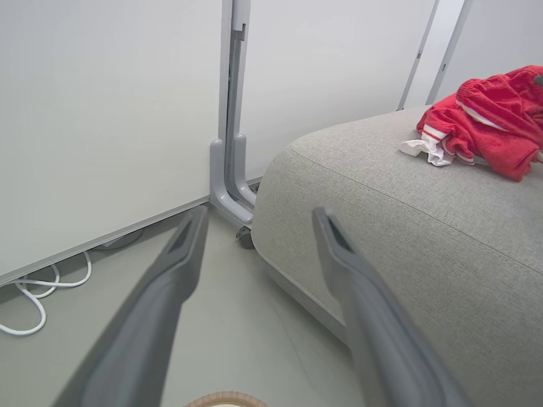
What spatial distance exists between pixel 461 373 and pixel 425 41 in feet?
4.62

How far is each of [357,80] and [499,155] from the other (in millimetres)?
781

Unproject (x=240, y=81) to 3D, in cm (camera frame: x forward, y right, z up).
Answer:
(67.0, -7.5, 30.1)

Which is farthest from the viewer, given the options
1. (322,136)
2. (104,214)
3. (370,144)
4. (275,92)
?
(275,92)

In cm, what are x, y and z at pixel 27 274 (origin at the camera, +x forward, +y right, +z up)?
(56.5, -51.4, -15.0)

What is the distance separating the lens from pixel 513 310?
0.884ft

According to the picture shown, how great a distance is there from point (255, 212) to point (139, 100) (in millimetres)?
311

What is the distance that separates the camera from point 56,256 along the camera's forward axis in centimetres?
54.2

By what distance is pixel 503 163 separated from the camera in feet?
1.17

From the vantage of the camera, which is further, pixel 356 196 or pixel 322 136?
pixel 322 136

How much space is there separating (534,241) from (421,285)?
4.80 inches

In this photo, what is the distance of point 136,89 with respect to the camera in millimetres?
504

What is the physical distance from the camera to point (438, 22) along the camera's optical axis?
45.75 inches

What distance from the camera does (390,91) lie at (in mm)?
1274

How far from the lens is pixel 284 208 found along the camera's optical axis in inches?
18.11

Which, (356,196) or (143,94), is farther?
(143,94)

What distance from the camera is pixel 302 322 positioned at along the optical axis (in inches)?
22.57
